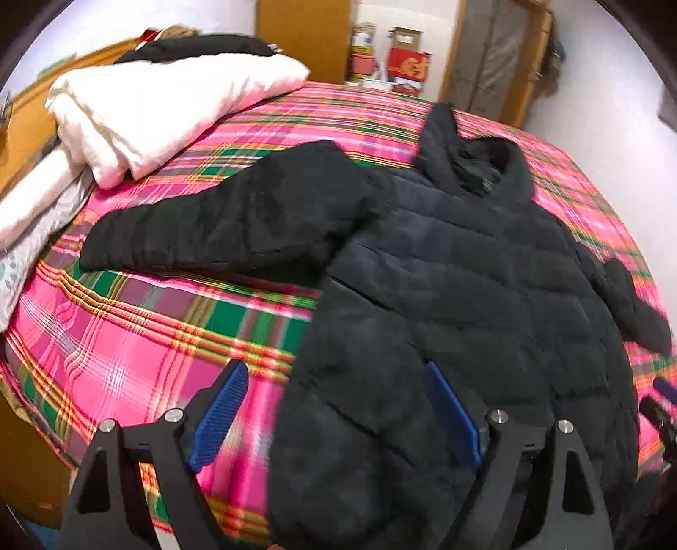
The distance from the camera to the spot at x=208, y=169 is 40.2 cm.
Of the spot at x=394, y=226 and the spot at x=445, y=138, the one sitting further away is the spot at x=445, y=138.
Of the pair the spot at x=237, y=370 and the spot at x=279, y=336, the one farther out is the spot at x=279, y=336.
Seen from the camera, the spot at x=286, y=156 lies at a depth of 27.0 cm.
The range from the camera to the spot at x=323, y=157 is 27.0 cm.
